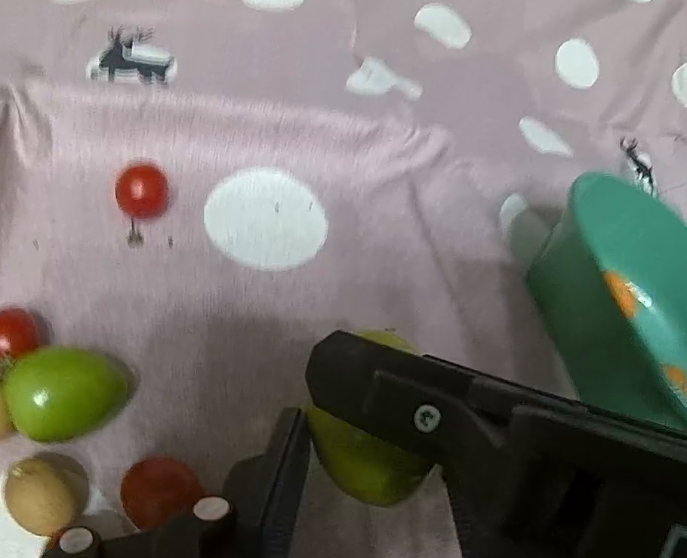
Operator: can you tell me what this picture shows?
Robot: a black robot gripper is working over a pink patterned cloth with small red and green produce on the left and a green container holding something orange on the right.
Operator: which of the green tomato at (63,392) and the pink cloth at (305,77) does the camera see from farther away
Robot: The pink cloth.
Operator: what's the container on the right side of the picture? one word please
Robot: bowl
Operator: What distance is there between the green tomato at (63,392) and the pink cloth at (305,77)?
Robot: 11.1 inches or so.
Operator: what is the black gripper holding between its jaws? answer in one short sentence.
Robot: a green, rounded fruit or vegetable is between the gripper's jaws.
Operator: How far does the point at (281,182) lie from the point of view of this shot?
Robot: It's about 10.2 inches away.
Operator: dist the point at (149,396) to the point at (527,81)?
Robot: Somewhere around 20.4 inches.
